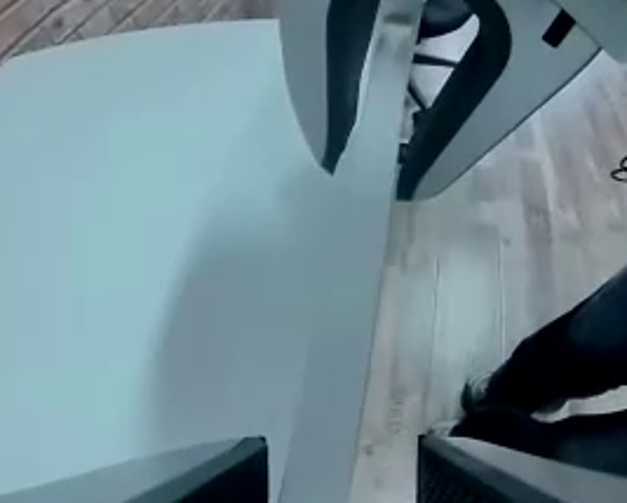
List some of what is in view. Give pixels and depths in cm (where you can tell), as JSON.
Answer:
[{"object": "plank floor", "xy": [487, 271], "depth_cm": 96.7}, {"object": "pale grey strip", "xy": [336, 360]}]

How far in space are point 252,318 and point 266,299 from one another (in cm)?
1.1

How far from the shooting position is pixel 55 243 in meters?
0.207

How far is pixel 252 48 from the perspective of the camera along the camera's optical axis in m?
0.346

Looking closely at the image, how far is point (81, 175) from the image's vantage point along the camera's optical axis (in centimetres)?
28.2

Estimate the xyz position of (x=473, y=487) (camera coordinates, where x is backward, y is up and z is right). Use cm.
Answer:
(-6.0, -4.9, 3.2)

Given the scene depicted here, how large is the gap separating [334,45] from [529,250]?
42.83 inches

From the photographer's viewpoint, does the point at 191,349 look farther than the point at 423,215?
No

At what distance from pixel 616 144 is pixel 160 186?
1711mm

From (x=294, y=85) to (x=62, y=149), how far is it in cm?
29.6

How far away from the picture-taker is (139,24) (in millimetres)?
748

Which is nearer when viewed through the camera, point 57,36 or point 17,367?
point 17,367

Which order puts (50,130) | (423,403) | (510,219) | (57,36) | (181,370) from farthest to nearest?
1. (510,219)
2. (423,403)
3. (57,36)
4. (50,130)
5. (181,370)

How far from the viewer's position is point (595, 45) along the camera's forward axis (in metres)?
0.084

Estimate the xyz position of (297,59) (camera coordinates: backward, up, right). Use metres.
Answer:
(-0.124, 0.071, -0.007)

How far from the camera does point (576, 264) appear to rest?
941mm

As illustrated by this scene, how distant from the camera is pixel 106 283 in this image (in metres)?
0.187

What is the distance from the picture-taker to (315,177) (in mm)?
216
